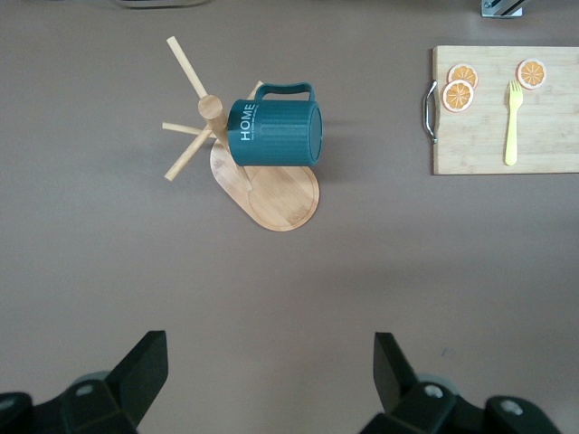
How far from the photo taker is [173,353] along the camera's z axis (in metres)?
0.65

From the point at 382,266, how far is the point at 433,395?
0.58 meters

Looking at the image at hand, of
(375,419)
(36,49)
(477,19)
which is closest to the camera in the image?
(375,419)

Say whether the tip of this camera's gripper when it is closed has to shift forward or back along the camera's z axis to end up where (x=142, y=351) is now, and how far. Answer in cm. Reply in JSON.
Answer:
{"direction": "back", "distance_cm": 3.2}

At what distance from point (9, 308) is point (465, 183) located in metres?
0.87

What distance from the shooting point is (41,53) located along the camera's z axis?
60.1cm

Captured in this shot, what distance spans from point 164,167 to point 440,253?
1.787 feet

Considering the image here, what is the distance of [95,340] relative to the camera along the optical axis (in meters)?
0.63

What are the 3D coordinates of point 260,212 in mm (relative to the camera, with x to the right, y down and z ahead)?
(-59, -16, 639)

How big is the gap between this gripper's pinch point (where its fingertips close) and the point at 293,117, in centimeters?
29.3

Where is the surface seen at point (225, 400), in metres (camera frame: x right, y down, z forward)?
(-0.126, 0.342, 0.661)

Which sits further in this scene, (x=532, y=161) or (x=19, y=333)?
(x=532, y=161)

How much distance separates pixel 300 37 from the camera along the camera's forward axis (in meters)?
0.64

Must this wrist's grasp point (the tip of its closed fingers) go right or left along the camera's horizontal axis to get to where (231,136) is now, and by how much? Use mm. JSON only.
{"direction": "left", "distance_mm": 61}

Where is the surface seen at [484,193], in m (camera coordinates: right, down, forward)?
(0.377, -0.053, 0.684)

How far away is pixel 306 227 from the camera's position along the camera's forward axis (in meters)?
0.66

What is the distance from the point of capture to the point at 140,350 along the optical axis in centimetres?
13.3

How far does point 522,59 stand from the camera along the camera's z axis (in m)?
0.66

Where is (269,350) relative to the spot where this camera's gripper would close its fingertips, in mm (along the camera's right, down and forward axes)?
(-34, 183, 498)

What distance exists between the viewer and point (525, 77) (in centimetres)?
65.8

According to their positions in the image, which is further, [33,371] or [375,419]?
[33,371]

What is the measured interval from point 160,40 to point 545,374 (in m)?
0.99

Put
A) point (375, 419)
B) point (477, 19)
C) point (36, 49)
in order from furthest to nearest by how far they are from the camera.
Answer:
point (477, 19)
point (36, 49)
point (375, 419)

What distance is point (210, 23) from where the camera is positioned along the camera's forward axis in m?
0.62

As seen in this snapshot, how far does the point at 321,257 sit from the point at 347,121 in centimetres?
25.8

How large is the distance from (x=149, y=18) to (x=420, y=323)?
754 mm

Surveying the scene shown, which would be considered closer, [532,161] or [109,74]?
[109,74]
